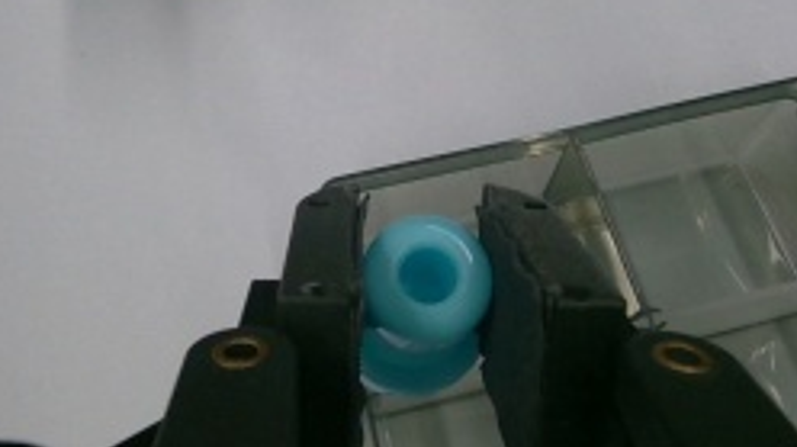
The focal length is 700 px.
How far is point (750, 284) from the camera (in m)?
0.19
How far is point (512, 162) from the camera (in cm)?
17.4
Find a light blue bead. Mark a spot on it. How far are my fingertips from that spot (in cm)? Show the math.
Where the fingertips would meet: pixel (404, 230), depth ≈ 11.2 cm
Light blue bead: pixel (429, 271), depth ≈ 8.2 cm
Forward = object depth - fingertip depth = 8.2 - 11.2 = -3.0 cm
Right of the fingertips ≈ 0.0 cm
Down from the fingertips ≈ 0.3 cm
Total distance = sqrt(forward^2 + right^2 + down^2) = sqrt((-3.0)^2 + 0.0^2 + 0.3^2) = 3.0 cm
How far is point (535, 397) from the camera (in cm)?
6.7
